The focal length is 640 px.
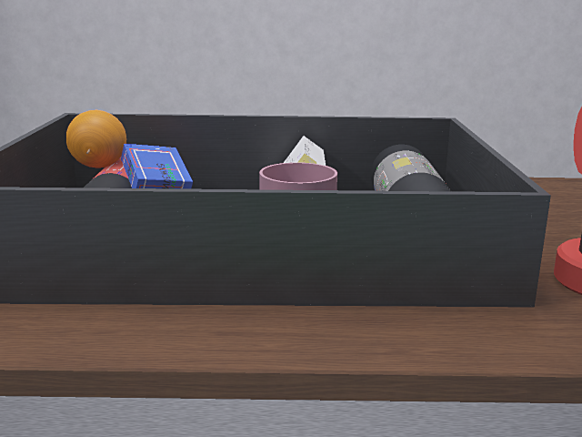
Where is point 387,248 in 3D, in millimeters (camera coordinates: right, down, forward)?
(96, 29, 633)

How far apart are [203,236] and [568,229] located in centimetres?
52.2

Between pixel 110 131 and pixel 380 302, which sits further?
pixel 110 131

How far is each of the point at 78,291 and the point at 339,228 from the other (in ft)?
0.884

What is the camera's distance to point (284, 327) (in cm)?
61.3

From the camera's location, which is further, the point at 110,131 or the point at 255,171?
the point at 255,171

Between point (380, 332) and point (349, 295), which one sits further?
point (349, 295)

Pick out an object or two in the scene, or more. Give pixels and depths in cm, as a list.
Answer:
- box (155, 167): 82.6 cm

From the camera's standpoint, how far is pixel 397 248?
633 mm

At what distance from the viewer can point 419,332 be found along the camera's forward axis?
60.4 cm

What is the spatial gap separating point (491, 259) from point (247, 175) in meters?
0.477

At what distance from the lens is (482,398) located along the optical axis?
546 mm

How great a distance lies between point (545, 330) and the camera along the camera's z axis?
60.9 cm

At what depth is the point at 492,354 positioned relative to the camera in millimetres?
567

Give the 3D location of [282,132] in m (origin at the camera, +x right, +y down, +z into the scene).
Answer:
(-0.013, -0.132, 0.992)

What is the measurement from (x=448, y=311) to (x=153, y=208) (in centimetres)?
30.9

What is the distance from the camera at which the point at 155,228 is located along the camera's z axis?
24.74 inches

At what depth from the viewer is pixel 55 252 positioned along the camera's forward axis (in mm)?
638
